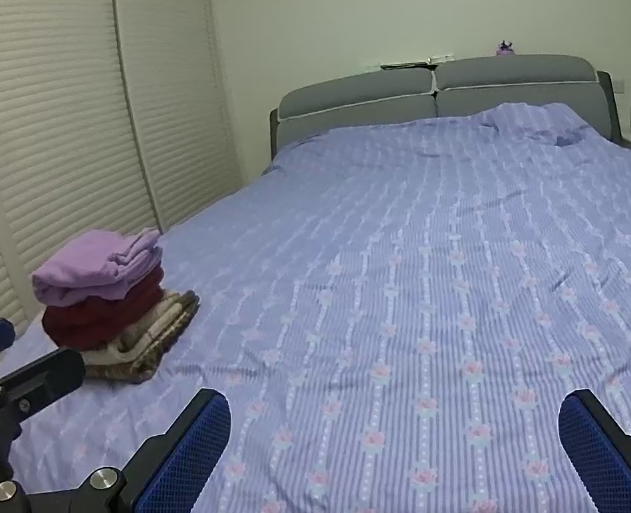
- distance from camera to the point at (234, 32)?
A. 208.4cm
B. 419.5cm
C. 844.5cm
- A
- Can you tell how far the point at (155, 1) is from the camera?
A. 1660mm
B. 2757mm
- A
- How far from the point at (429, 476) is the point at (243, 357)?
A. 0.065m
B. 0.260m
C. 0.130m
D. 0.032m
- B
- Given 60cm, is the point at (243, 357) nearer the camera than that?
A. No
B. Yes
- B
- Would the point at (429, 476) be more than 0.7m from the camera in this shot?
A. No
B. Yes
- A
